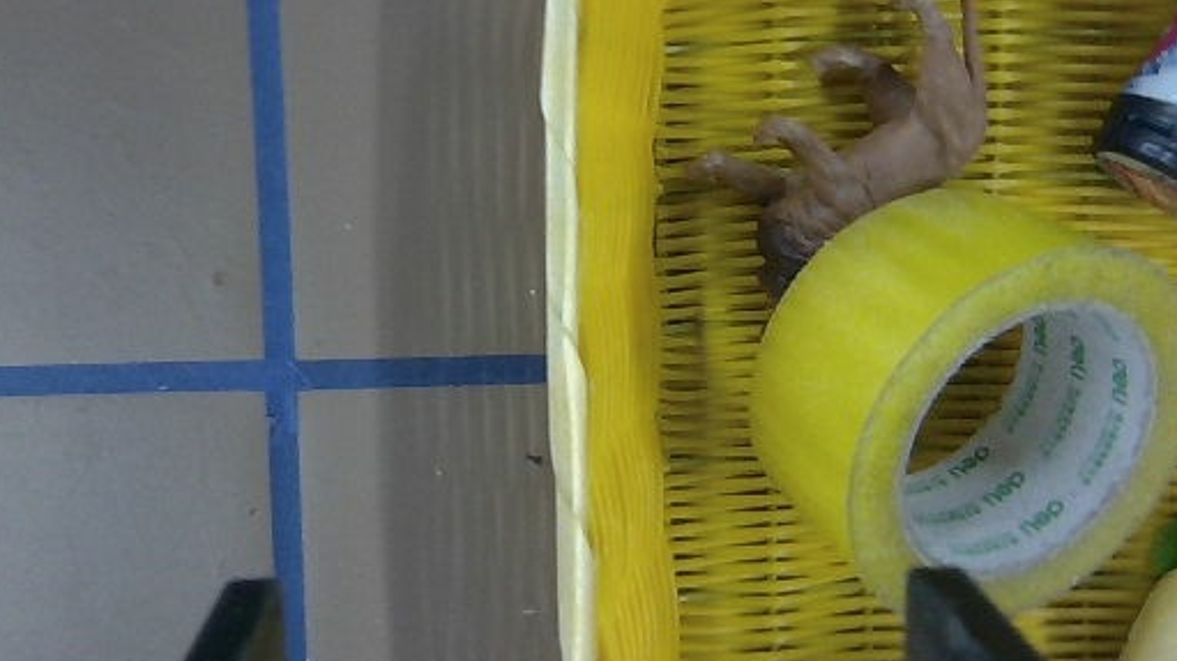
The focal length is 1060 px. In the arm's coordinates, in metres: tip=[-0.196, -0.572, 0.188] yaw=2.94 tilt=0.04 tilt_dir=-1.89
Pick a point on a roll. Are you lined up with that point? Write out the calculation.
Roll: at (1060, 470)
Where the gripper would land: (555, 418)
Gap right in the picture ~ 0.147 m
Gap up in the picture ~ -0.025 m
Picture right, in the arm's axes = (cos(yaw), sin(yaw)) = (cos(2.94), sin(2.94)) = (-0.980, 0.200)
Picture up, in the arm's axes = (-sin(yaw), cos(yaw)) = (-0.200, -0.980)
Move = gap right * picture right + gap up * picture up = 0.147 * (-0.980, 0.200) + (-0.025) * (-0.200, -0.980) = (-0.139, 0.054) m
Goal = tip + move = (-0.196, -0.572) + (-0.139, 0.054) = (-0.335, -0.518) m
Length of the move = sqrt((-0.139)**2 + 0.054**2) = 0.149 m
Lined up (within 0.02 m)? 0.149 >= 0.02, so no
